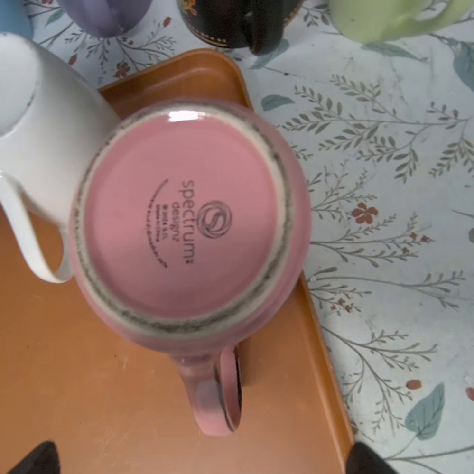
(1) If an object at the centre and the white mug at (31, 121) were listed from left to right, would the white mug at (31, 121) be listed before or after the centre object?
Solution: before
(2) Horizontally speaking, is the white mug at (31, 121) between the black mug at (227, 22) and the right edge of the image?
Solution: no
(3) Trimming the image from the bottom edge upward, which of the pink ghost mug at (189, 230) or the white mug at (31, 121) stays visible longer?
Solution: the white mug
